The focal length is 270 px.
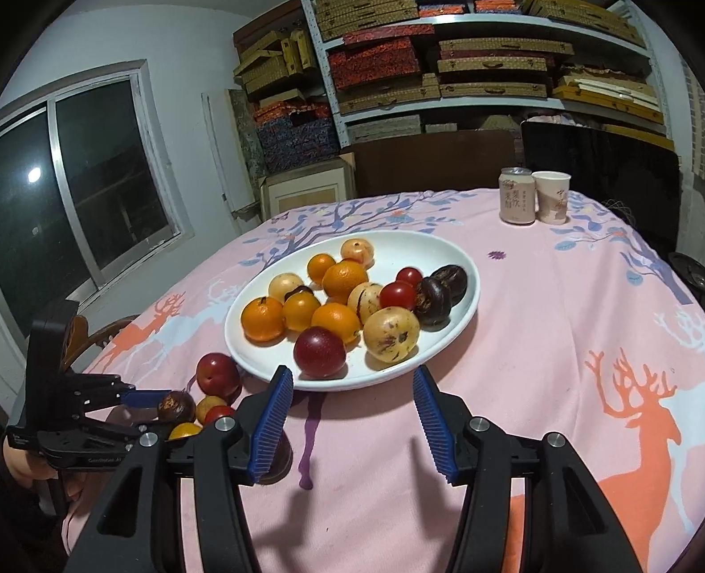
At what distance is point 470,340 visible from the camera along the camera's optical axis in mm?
213

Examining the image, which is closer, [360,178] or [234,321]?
[234,321]

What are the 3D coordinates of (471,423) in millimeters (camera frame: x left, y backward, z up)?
(-37, -70, -41)

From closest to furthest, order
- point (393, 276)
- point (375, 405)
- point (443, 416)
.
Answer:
1. point (443, 416)
2. point (375, 405)
3. point (393, 276)

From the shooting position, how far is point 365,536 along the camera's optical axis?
0.099m

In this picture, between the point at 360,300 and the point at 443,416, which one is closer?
the point at 443,416

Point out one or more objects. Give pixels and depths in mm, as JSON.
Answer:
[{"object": "bowl", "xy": [441, 252], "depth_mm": 301}, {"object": "drink can", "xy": [515, 196], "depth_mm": 374}, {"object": "paper cup", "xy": [551, 196], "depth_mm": 350}]

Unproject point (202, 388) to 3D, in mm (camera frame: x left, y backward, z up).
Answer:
(130, -199, -86)

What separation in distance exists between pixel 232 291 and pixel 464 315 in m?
0.345

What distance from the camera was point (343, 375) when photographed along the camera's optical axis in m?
0.202

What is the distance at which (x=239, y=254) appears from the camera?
0.542 m

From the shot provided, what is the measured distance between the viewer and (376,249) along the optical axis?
1.188 ft

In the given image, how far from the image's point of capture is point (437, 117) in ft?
3.815

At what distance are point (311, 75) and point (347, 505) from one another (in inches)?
76.13

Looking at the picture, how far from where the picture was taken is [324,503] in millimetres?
123

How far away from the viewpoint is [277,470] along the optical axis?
0.142m

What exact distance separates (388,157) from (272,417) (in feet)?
4.648

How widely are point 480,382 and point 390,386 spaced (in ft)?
0.219
